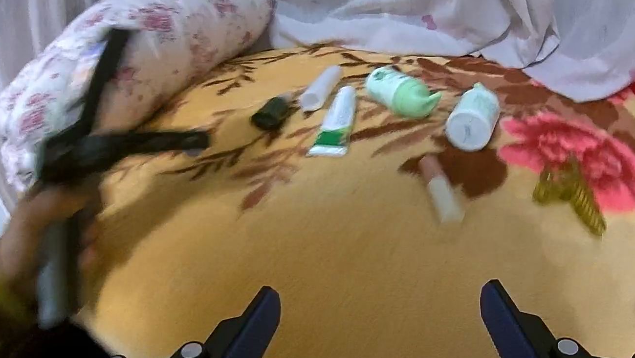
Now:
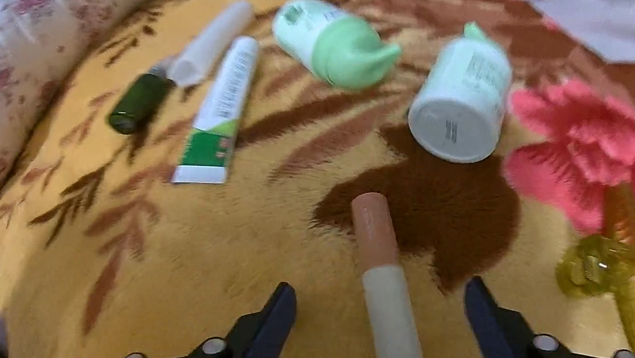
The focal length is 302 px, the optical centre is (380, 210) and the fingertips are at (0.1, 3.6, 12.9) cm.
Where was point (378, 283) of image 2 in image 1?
[436, 183]
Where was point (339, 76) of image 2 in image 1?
[408, 110]
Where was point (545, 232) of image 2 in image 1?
[524, 180]
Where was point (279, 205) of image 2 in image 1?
[378, 165]
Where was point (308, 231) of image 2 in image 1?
[395, 174]
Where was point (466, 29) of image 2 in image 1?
[474, 85]
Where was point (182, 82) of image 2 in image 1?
[306, 107]
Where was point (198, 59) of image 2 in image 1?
[319, 94]
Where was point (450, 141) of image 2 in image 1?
[467, 137]
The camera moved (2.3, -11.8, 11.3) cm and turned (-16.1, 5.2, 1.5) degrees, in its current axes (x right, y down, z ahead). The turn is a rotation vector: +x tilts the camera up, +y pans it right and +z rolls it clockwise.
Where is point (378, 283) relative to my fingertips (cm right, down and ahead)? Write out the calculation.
In image 1: (436, 183)
Lens distortion: small
Corrected for the turn = (436, 183) rotated by (16.1, -5.2, -1.5) degrees = (409, 93)
Parallax in y = 93 - 283 = -190 px
Pixels from centre = 93 - 210 = -117 px
Depth = (focal length · move down - pixels from centre · move ahead) / parallax = (302 · (-11.8) - (-117) · 11.3) / (-190) = (-3563.6 - (-1322.1)) / (-190) = -2241.5 / (-190) = 11.8 cm
Right of the camera = (x - centre x) · depth / focal length = (378 - 380) · 11.8 / 302 = -0.1 cm
Down from the camera = (y - centre y) · depth / focal length = (283 - 210) · 11.8 / 302 = 2.9 cm
Offset = (right, down, depth) - fingertips = (-0.1, 2.9, 11.8) - (0.1, 3.6, 12.9) = (-0.2, -0.7, -1.1) cm
Between the fingers? maybe
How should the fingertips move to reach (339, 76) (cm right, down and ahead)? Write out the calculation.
In image 1: (408, 110)
Lens distortion: small
Corrected for the turn = (408, 110) rotated by (16.1, -5.2, -1.5) degrees = (378, 3)
Parallax in y = 3 - 76 = -73 px
Pixels from centre = 3 - 210 = -207 px
Depth = (focal length · move down - pixels from centre · move ahead) / parallax = (302 · (-11.8) - (-207) · 11.3) / (-73) = (-3563.6 - (-2339.1)) / (-73) = -1224.5 / (-73) = 16.8 cm
Right of the camera ≈ -2.4 cm
Down from the camera ≈ -8.0 cm
Offset = (right, down, depth) - fingertips = (-2.4, -8.0, 16.8) - (0.1, 3.6, 12.9) = (-2.5, -11.6, 3.9) cm
Between the fingers? no
